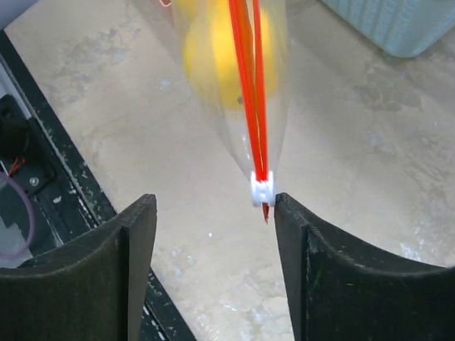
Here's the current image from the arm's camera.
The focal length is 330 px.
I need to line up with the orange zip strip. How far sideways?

1.7 centimeters right

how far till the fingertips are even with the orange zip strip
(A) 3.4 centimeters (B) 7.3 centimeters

A

